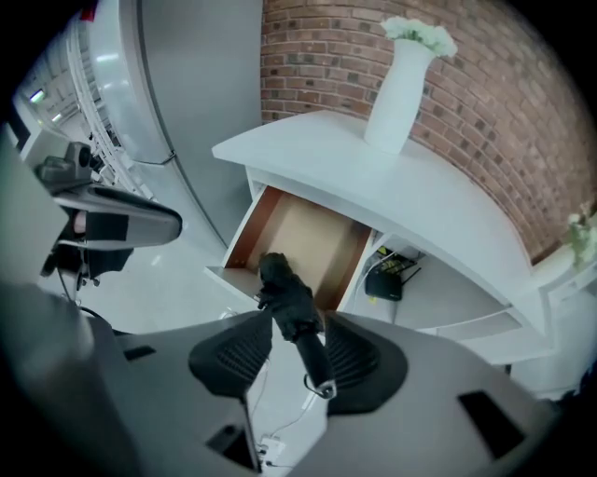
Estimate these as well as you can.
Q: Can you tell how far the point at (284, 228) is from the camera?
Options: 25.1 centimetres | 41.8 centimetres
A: 41.8 centimetres
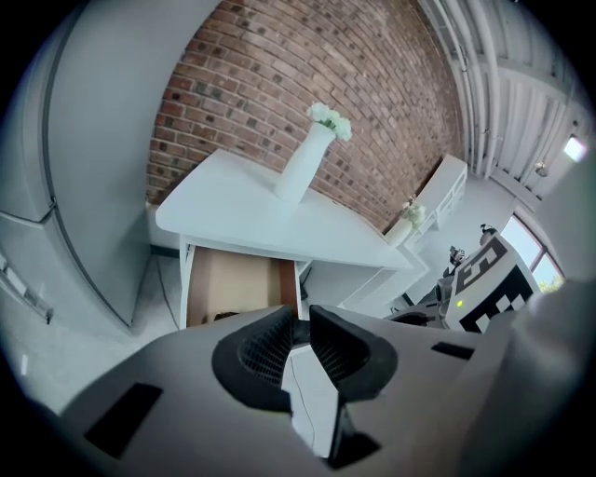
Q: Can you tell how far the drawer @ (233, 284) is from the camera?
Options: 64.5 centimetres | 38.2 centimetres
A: 38.2 centimetres
